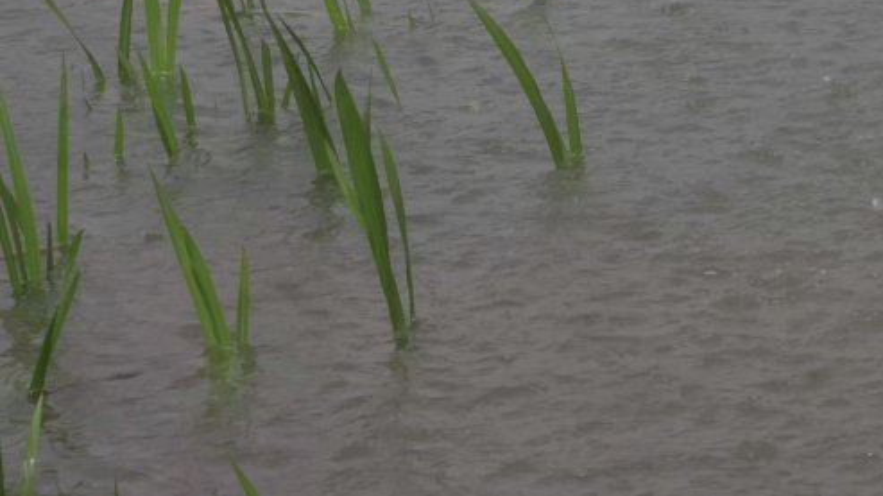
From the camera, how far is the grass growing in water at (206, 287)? 4.28 m
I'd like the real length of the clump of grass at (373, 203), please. 0.42 m
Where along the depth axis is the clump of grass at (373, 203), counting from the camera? 4.33 m
